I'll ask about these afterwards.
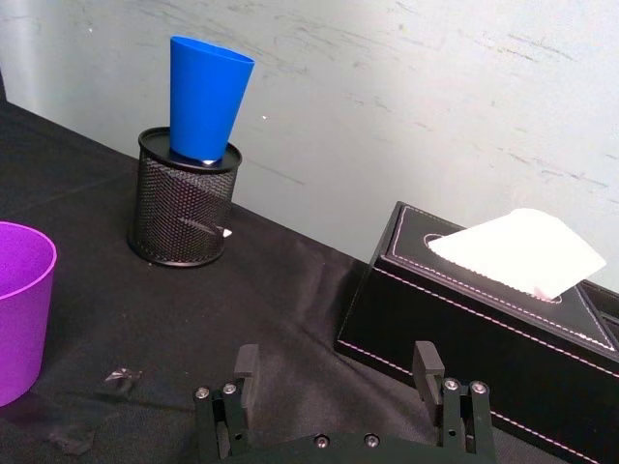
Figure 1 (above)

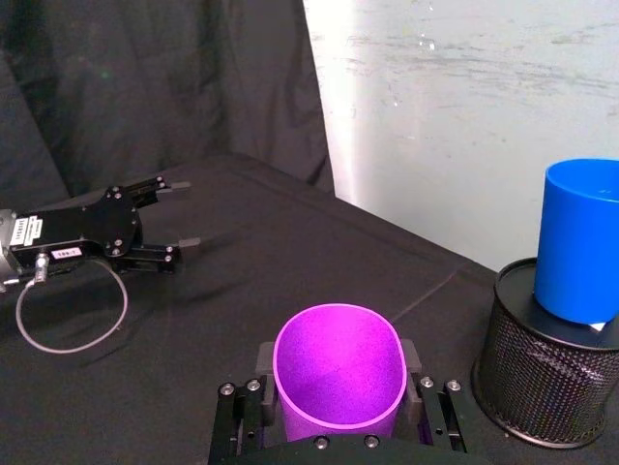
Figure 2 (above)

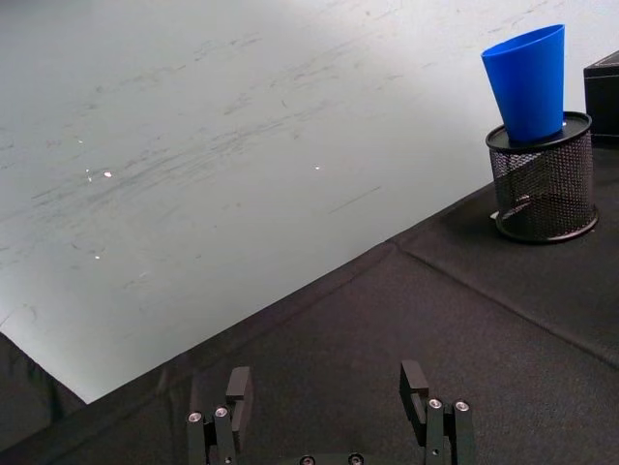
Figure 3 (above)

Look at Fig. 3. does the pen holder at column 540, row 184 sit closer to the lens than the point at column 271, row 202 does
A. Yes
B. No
A
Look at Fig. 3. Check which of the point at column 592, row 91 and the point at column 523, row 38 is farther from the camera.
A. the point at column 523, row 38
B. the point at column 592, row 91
B
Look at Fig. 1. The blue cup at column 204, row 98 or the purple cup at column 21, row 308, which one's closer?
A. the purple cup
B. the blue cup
A
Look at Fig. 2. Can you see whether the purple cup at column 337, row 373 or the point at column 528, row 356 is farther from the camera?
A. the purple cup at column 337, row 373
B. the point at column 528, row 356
B
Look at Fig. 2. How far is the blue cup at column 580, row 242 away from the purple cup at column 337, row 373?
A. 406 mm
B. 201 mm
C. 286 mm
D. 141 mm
D
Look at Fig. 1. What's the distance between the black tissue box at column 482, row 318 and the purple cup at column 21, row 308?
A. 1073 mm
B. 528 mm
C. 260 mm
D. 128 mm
C
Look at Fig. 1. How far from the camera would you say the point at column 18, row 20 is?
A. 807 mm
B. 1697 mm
A
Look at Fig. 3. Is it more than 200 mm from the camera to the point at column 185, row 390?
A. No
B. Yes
B
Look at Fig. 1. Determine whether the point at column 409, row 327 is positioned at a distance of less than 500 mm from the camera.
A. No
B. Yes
B
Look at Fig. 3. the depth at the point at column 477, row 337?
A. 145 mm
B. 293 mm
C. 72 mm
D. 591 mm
B
